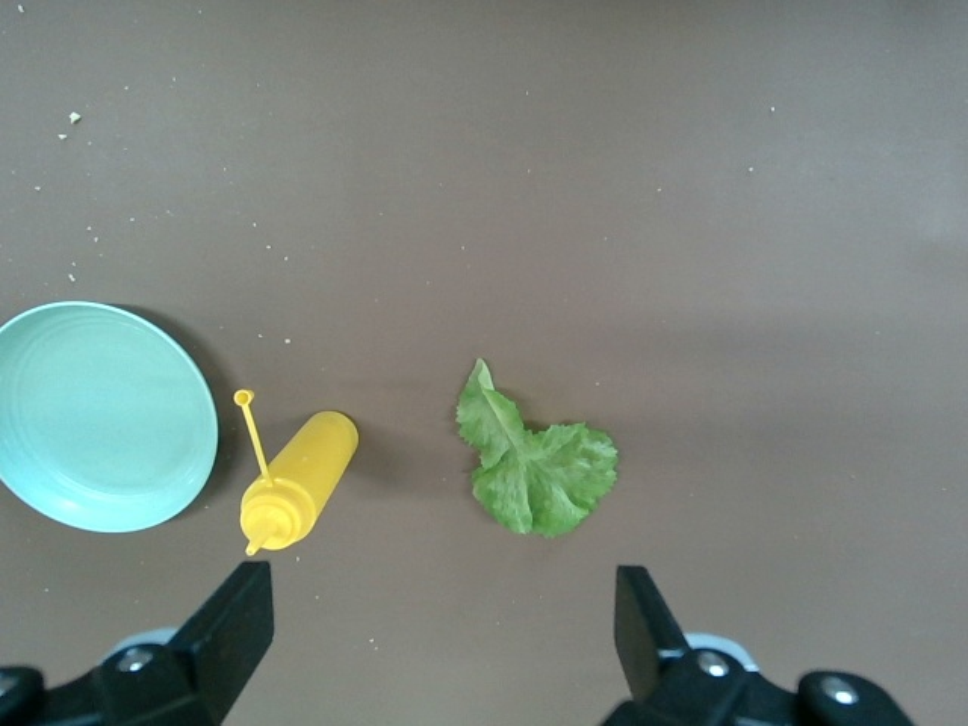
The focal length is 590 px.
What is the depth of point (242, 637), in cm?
13.2
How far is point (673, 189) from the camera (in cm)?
45.8
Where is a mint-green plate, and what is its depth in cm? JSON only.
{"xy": [109, 424], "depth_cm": 49.5}
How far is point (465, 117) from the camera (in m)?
0.445
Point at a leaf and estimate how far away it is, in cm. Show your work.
Position in the image: (539, 480)
Edges: (457, 421), (596, 504)
Apparent span = √((596 − 457)² + (504 − 421)²) = 162 px
Physical span ≈ 14.3 cm
Depth = focal length × physical span / apparent span = 590 × 14.3 / 162 = 52.1 cm
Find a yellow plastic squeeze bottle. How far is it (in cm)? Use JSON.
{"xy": [283, 502], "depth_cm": 35.6}
